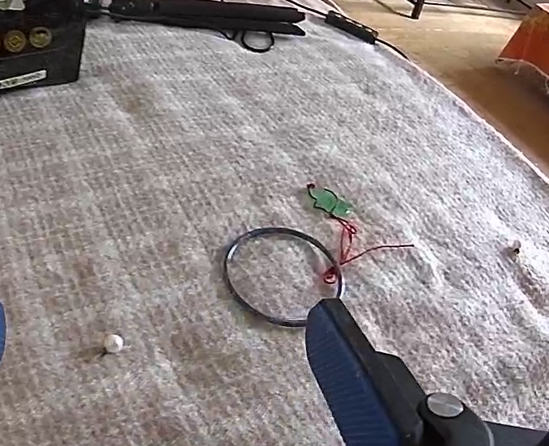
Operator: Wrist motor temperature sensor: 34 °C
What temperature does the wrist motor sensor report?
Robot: 34 °C
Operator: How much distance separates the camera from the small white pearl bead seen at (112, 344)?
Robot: Approx. 0.222 m.
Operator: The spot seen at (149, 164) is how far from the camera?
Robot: Approx. 0.323 m.
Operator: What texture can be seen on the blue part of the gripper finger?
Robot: The blue part has fine ridges running across it.
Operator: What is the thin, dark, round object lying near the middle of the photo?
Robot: It is a thin, dark ring that looks like a bangle.
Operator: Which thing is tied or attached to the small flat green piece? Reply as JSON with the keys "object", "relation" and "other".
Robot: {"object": "red string", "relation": "attached to", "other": "green piece"}
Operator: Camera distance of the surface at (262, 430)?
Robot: Approx. 0.220 m.
